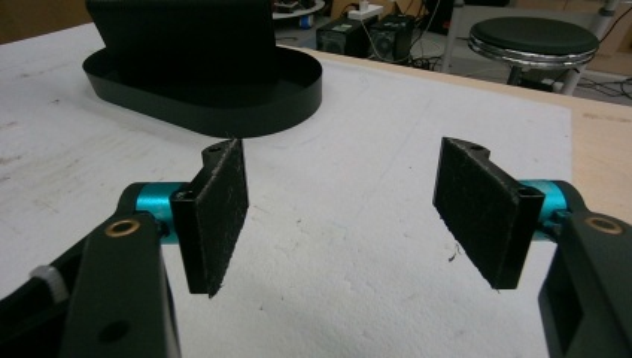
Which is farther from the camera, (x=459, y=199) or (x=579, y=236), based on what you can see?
(x=459, y=199)

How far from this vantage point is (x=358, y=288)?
17.3 cm

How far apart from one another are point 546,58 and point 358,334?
92.9 cm

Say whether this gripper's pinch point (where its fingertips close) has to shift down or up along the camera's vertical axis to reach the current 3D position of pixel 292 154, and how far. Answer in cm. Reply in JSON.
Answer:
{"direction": "up", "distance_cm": 2.7}

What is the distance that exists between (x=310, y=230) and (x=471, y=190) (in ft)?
0.420

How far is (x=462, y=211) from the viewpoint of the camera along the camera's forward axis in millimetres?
96

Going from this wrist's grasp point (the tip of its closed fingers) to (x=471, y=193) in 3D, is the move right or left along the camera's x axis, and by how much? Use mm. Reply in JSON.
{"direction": "right", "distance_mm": 35}

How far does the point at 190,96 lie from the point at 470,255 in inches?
13.52

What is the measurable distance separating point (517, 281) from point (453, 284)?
10.1 cm

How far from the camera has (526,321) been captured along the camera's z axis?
157mm

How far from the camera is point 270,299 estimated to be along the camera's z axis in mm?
170

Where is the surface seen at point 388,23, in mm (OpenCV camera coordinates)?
(366, -782, 1624)

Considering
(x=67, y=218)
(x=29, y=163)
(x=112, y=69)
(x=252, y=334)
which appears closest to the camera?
(x=252, y=334)

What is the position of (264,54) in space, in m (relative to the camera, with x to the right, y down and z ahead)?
(-0.056, -0.135, 0.353)

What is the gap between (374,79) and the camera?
381mm

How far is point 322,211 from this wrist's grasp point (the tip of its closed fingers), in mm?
108

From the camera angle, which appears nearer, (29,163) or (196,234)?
(196,234)

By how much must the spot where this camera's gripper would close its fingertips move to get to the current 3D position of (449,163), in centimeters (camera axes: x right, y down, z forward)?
(3.4, -1.1, -1.0)

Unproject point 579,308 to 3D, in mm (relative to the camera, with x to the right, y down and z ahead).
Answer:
(50, 25, 62)

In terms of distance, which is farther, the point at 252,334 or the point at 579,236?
the point at 252,334

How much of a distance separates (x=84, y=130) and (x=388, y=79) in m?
0.324

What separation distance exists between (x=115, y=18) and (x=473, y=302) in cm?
40.4

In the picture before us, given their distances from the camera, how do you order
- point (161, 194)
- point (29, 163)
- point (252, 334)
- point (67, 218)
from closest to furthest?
point (161, 194), point (252, 334), point (67, 218), point (29, 163)

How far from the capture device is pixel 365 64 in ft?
1.448

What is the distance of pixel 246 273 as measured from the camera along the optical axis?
0.183 meters

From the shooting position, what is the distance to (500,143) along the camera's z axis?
0.898 feet

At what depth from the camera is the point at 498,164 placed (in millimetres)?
251
